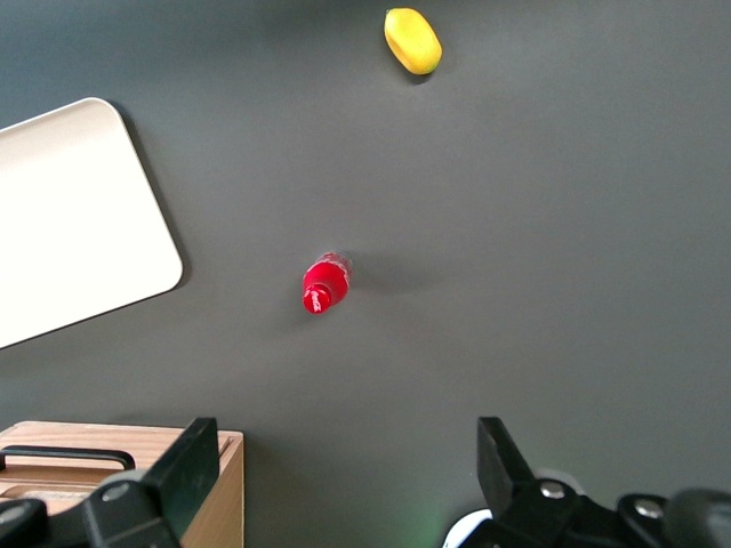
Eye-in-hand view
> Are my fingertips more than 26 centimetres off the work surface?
Yes
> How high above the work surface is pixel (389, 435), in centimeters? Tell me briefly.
Its height is 0.0 centimetres.
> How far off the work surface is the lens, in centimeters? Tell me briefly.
The camera is at 60.3 centimetres.
